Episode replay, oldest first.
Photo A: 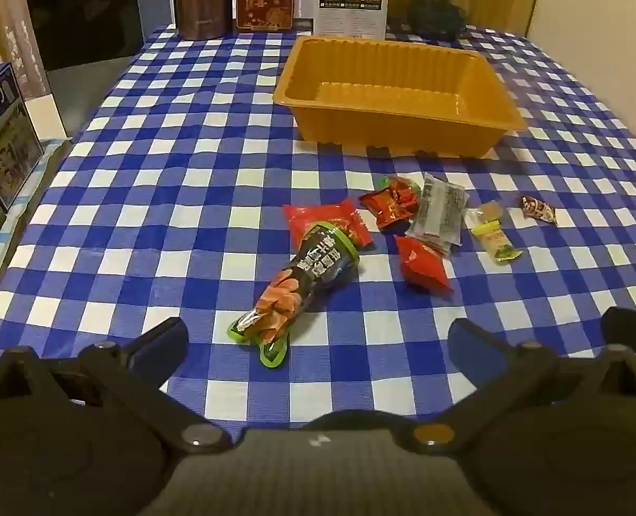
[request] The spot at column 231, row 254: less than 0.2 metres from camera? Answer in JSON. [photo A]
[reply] {"value": false}
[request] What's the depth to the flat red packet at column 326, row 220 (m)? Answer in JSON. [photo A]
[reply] {"value_m": 0.320}
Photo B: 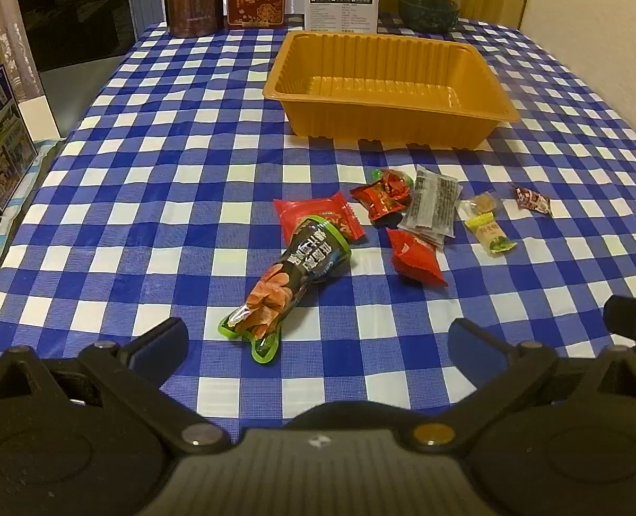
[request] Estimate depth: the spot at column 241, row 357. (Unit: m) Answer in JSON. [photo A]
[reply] {"value_m": 0.267}
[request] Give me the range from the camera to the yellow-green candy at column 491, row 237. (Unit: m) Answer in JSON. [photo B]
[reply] {"value_m": 0.325}
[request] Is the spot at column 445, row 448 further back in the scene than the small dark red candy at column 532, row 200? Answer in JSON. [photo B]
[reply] {"value": false}
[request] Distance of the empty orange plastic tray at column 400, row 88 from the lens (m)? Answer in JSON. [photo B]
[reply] {"value_m": 0.511}
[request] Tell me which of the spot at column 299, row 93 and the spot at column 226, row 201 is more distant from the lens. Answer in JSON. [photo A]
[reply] {"value": "spot at column 299, row 93"}
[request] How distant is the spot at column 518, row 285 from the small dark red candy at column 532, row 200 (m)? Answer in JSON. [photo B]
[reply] {"value_m": 0.107}
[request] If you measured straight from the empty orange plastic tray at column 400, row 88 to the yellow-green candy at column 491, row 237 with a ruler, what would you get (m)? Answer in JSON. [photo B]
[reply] {"value_m": 0.291}
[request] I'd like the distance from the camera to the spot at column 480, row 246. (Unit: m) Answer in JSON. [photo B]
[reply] {"value_m": 0.333}
